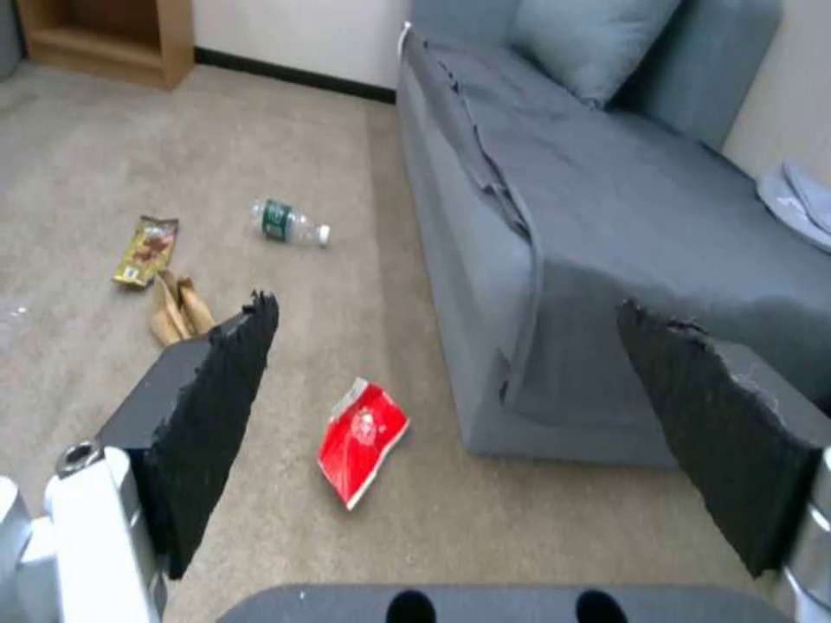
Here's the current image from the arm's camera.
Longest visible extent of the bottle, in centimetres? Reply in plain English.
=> It measures roughly 17.8 centimeters.
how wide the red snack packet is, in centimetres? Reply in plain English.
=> Around 9.3 centimeters, I'd say.
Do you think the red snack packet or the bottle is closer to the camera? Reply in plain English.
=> the red snack packet
